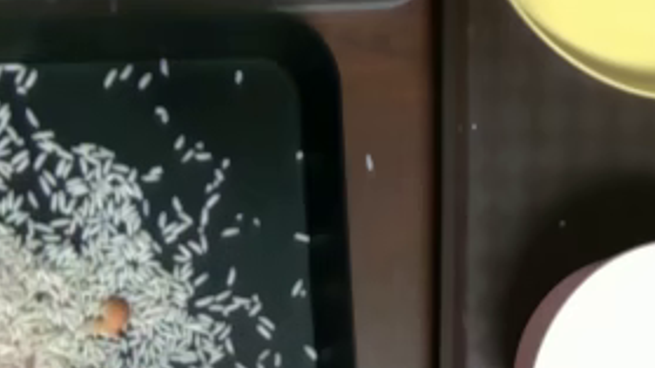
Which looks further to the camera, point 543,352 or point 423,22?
point 423,22

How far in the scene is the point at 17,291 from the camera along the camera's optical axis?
0.284m

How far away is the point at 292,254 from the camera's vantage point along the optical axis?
0.980 feet

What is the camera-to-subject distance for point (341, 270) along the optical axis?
0.293 metres

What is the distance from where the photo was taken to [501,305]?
0.309 m

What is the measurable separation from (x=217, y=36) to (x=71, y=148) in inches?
2.66

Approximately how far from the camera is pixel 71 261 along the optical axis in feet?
0.941

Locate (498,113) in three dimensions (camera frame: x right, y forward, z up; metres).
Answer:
(0.071, 0.311, 0.029)

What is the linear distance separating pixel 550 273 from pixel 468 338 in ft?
0.146

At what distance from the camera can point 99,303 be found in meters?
0.288

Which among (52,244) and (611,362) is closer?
(52,244)

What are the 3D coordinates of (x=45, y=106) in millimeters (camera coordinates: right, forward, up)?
(-102, 287, 28)

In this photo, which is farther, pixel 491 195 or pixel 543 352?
pixel 491 195

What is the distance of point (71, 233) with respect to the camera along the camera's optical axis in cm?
28.7

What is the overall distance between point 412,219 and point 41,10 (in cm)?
15.9

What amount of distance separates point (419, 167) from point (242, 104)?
0.242 feet

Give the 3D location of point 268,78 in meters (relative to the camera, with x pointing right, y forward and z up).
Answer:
(-0.022, 0.298, 0.041)

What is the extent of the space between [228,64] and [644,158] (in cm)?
17.9

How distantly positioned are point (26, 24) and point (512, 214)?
0.651ft

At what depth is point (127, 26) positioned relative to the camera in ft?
0.947

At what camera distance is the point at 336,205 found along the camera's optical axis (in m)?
0.296
